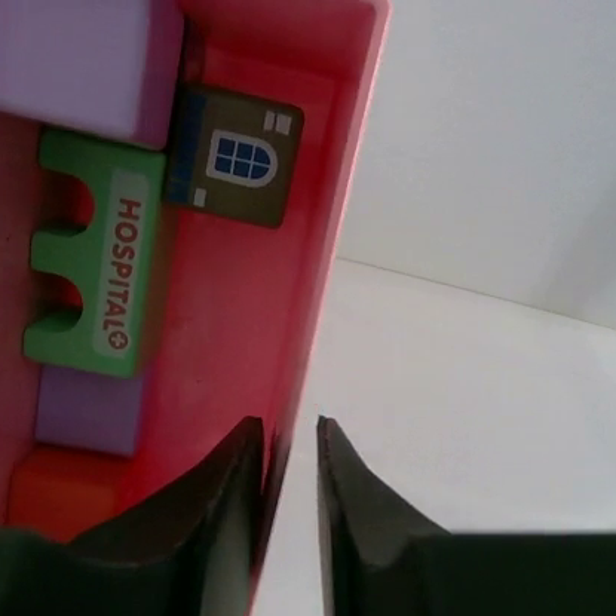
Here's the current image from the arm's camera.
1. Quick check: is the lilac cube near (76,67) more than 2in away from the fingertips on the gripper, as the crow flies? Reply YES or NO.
YES
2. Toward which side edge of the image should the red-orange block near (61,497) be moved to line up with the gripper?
right
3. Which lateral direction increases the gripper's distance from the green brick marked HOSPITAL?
right
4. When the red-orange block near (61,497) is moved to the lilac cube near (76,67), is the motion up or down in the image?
up
